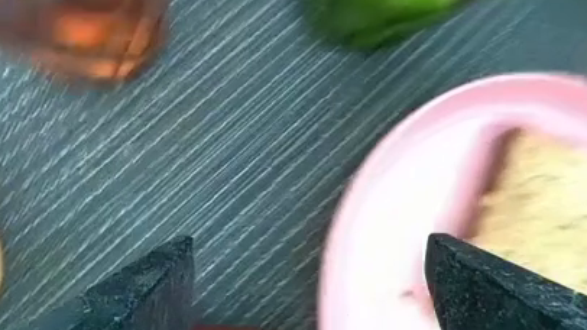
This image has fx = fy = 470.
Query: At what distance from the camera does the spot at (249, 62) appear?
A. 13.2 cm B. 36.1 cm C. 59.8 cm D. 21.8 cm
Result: D.
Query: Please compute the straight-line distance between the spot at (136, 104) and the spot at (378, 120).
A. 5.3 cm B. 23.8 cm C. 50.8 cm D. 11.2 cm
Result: D.
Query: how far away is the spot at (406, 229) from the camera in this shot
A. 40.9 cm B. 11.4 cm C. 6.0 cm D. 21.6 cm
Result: D.
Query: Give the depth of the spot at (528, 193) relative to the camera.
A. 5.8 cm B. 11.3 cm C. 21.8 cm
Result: C.
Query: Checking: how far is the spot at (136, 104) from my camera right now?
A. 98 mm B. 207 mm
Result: B.
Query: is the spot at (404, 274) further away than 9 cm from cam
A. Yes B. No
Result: A.
